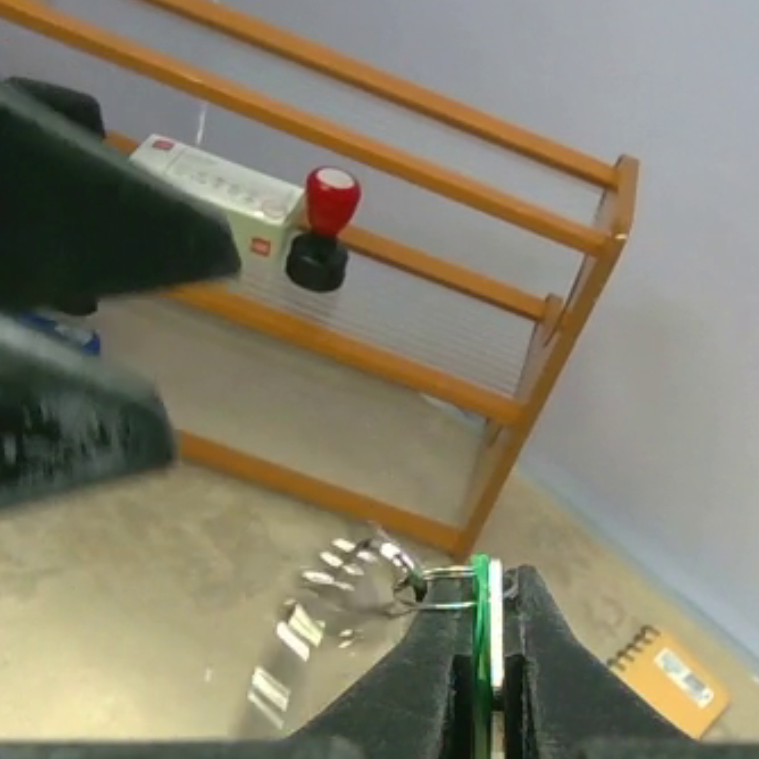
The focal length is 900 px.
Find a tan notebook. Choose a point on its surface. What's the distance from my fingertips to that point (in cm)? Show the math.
Where the fingertips would meet: at (489, 582), depth ~ 15.0 cm
Tan notebook: at (655, 666), depth ~ 67.2 cm
Ahead = object depth - fingertip depth = 67.2 - 15.0 = 52.2 cm
Right of the fingertips ~ 12.1 cm
Down from the fingertips ~ 12.0 cm
Distance = sqrt(ahead**2 + right**2 + down**2) = sqrt(52.2**2 + 12.1**2 + 12.0**2) = 54.9 cm
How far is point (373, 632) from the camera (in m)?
0.636
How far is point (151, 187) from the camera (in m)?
0.165
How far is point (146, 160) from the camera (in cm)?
58.3
